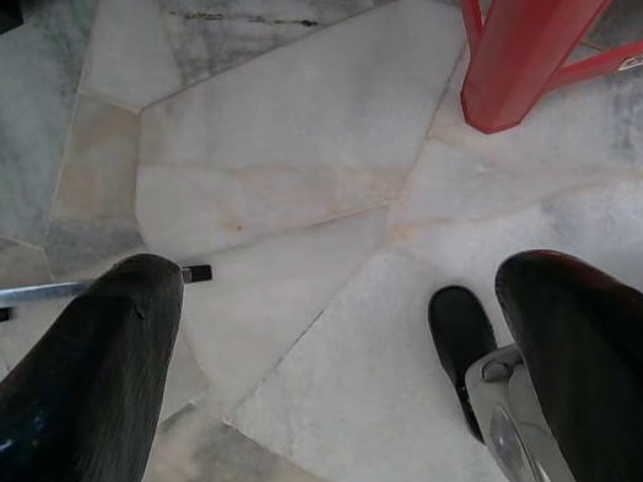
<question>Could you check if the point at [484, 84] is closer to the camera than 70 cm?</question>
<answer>Yes.</answer>
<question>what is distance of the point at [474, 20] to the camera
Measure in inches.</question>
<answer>20.5 in or so.</answer>
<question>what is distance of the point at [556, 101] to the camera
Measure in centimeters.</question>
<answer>60.4 cm from the camera.</answer>
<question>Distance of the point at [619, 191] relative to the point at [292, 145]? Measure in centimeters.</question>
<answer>The distance is about 40.1 cm.</answer>
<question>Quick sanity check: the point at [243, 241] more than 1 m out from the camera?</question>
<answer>No.</answer>
